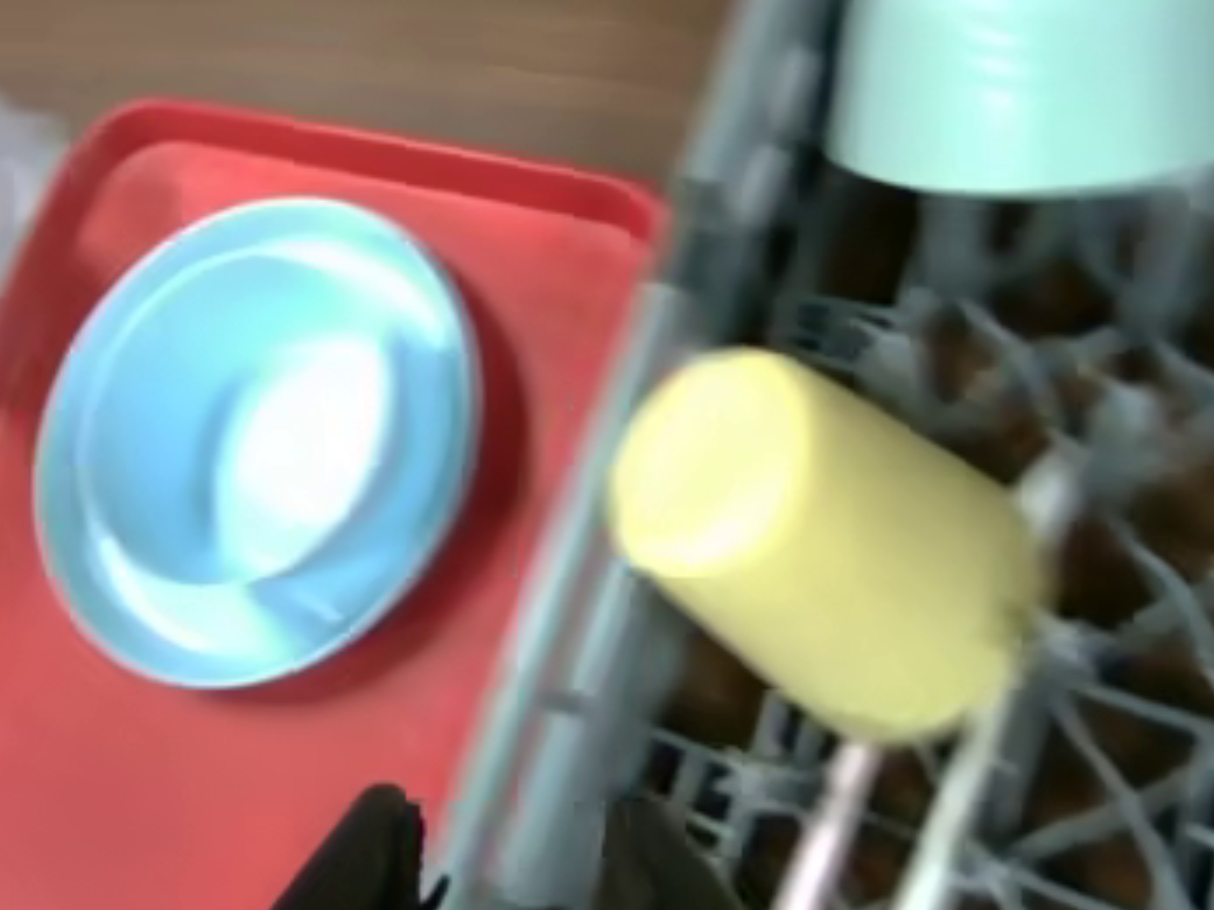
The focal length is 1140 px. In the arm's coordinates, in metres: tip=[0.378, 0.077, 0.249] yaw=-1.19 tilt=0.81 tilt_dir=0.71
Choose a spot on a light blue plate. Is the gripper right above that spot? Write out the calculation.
Light blue plate: pixel (257, 446)
Going straight down, the gripper lands at: (793, 818)
Offset right in the picture ≈ -0.190 m
Offset up in the picture ≈ 0.131 m
Picture right, in the arm's axes = (cos(yaw), sin(yaw)) = (cos(-1.19), sin(-1.19)) = (0.372, -0.928)
Picture up, in the arm's axes = (-sin(yaw), cos(yaw)) = (0.928, 0.372)
Move = offset right × picture right + offset up × picture up = -0.190 × (0.372, -0.928) + 0.131 × (0.928, 0.372) = (0.051, 0.225) m
New position = tip + move = (0.378, 0.077) + (0.051, 0.225) = (0.429, 0.302) m
Distance to move = √(0.051² + 0.225²) = 0.231 m
Lined up (within 0.02 m)? 0.231 ≥ 0.02, so no
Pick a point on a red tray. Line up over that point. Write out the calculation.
Red tray: pixel (40, 824)
Going straight down, the gripper lands at: (793, 818)
Offset right in the picture ≈ -0.276 m
Offset up in the picture ≈ -0.005 m
Picture right, in the arm's axes = (cos(yaw), sin(yaw)) = (cos(-1.19), sin(-1.19)) = (0.372, -0.928)
Picture up, in the arm's axes = (-sin(yaw), cos(yaw)) = (0.928, 0.372)
Move = offset right × picture right + offset up × picture up = -0.276 × (0.372, -0.928) + (-0.005) × (0.928, 0.372) = (-0.107, 0.254) m
New position = tip + move = (0.378, 0.077) + (-0.107, 0.254) = (0.271, 0.331) m
Distance to move = √((-0.107)² + 0.254²) = 0.276 m
Lined up before the move (within 0.02 m)? 0.276 ≥ 0.02, so no
